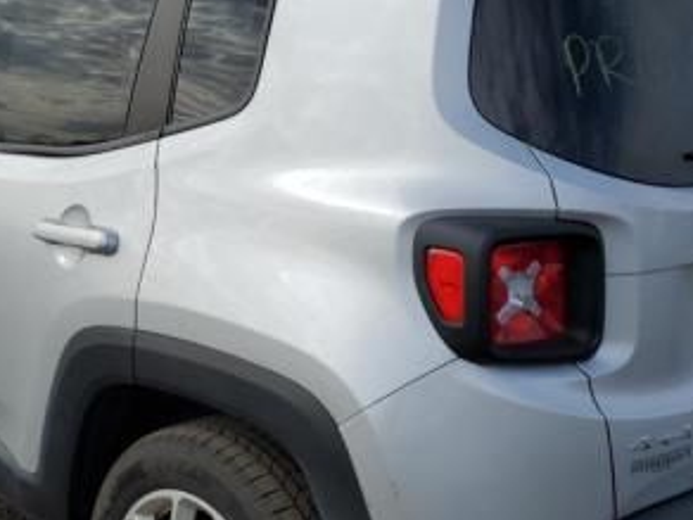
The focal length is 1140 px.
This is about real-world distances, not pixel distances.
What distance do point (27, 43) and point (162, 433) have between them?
1.09m

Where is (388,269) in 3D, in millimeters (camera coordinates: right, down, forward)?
(70, 17, 1961)

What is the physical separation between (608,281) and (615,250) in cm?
5

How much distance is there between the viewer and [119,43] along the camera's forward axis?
260 centimetres

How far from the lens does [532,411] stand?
1911 millimetres

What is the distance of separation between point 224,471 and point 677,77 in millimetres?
1161

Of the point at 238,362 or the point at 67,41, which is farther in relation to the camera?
the point at 67,41

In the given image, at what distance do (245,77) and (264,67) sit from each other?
6 cm

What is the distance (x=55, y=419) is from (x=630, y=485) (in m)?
1.29

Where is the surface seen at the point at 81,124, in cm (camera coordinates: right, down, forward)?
(-61, -31, 260)

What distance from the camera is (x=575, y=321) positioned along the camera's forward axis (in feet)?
6.56

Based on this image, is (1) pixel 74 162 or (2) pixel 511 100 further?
(1) pixel 74 162

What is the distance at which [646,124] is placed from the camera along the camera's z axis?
2141mm

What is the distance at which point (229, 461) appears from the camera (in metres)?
2.22

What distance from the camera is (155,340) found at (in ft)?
7.54

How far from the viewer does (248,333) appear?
212cm

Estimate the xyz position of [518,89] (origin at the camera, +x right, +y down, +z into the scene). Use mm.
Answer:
(303, -301, 2047)

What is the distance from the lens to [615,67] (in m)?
2.13

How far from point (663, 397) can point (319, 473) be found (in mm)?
634

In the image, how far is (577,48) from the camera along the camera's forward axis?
2102 millimetres
